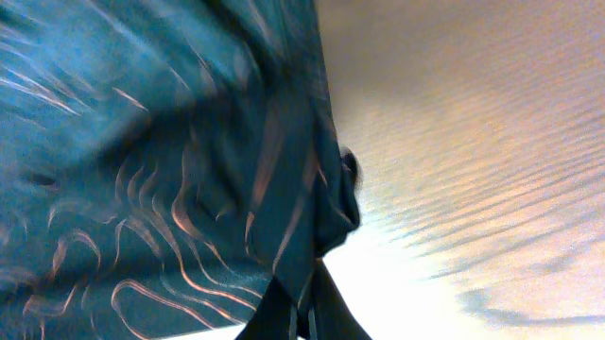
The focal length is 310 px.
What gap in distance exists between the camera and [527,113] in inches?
7.40

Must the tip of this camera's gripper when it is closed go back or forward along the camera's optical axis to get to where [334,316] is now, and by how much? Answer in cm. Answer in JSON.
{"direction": "back", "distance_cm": 3.4}

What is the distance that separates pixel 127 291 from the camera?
0.740ft

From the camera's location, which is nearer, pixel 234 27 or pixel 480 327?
pixel 234 27

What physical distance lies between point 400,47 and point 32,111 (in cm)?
25.3

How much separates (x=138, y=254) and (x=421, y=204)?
0.202 metres

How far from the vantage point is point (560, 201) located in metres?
0.197

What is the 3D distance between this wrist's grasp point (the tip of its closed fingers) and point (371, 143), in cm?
12.4

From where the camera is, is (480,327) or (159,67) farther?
(480,327)

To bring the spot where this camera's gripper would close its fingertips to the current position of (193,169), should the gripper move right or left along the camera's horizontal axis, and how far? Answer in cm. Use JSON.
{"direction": "left", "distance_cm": 7.2}

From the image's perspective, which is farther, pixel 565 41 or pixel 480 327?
pixel 480 327

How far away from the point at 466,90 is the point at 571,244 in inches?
4.95

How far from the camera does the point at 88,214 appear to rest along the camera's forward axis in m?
0.225

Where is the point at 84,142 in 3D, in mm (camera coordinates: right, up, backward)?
(-151, 19, -213)

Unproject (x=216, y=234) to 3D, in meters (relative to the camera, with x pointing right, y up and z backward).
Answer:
(-0.057, -0.045, -0.210)

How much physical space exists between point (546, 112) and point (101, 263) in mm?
320

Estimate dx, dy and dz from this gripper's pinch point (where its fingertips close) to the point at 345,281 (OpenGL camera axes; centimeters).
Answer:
(3.3, -4.5, -12.2)

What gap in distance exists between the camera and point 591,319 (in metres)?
0.210

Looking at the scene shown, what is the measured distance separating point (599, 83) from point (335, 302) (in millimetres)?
222

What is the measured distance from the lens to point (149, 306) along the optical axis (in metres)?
0.226

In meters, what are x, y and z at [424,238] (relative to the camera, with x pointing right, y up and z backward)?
(0.085, -0.047, -0.207)

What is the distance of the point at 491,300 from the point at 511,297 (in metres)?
0.014

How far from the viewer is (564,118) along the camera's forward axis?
0.613 ft

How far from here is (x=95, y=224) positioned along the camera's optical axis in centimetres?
22.5

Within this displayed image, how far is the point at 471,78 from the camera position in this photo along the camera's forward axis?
0.611ft
